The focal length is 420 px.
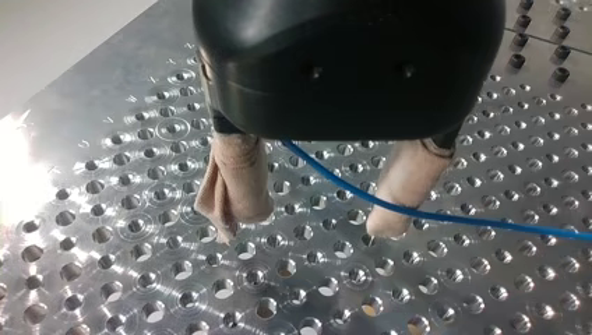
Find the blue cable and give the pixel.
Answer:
(482, 224)

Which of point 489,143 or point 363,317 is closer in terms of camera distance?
point 363,317

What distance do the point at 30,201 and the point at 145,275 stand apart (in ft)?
0.228

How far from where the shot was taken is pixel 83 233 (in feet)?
0.625

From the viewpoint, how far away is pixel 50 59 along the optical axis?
0.263 metres

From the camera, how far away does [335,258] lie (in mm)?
193

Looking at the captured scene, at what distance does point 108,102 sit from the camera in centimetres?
24.2

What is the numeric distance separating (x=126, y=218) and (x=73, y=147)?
5.6 centimetres

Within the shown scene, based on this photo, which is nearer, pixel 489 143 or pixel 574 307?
pixel 574 307

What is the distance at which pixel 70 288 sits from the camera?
0.175 metres

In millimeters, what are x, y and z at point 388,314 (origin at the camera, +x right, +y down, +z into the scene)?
(37, 56, 179)

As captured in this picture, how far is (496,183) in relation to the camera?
229 millimetres

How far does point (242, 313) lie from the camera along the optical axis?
6.86 inches

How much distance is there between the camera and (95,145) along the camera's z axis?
222mm

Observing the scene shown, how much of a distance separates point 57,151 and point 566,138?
0.286 meters

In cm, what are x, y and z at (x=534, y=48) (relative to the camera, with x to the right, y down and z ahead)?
(17.3, -9.8, 31.5)

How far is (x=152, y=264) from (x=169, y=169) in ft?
0.175
